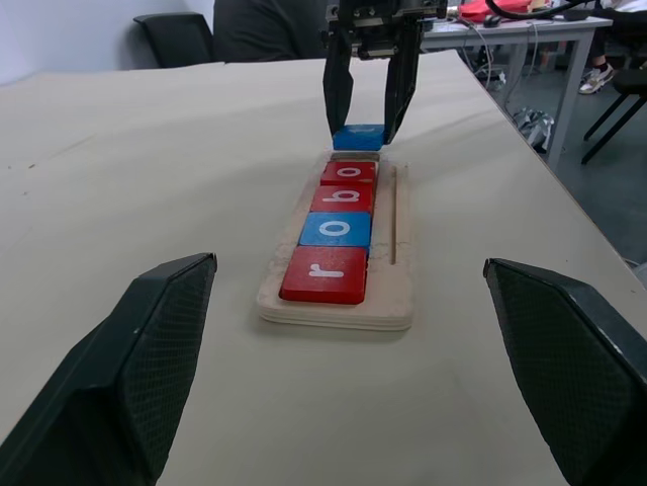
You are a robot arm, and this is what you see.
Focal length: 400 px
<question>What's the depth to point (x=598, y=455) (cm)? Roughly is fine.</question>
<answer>It's roughly 6 cm from the lens.</answer>
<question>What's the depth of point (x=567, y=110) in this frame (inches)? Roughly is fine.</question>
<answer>Close to 53 in.</answer>
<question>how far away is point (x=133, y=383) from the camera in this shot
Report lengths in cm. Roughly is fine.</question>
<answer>6 cm or so.</answer>
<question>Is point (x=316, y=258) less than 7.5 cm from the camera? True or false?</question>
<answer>False</answer>
